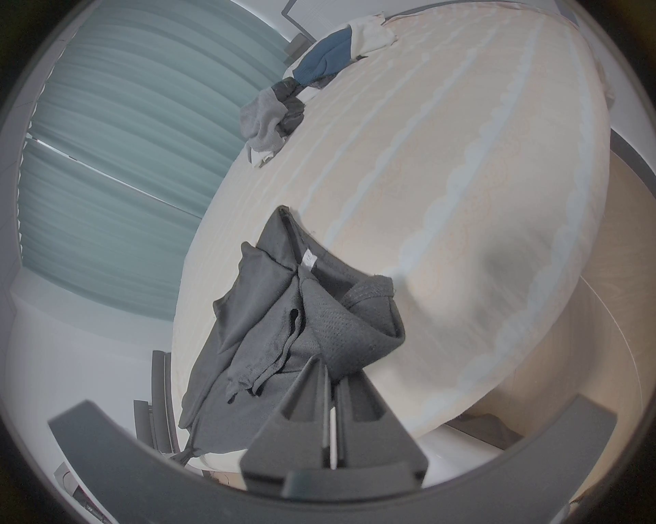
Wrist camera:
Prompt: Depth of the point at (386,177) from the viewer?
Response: Its depth is about 14.1 cm.

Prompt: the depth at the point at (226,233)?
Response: Depth: 45.6 cm.

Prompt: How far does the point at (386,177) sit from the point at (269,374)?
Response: Estimated: 19.9 cm.

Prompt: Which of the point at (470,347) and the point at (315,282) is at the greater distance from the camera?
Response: The point at (315,282) is the more distant one.

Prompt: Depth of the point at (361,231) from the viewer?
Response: I'd say 14.3 cm.

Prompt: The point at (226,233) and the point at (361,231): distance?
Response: Roughly 44.8 cm in a straight line.

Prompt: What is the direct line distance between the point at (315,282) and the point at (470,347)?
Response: Just about 10.5 cm.

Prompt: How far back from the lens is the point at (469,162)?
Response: About 9.4 cm.

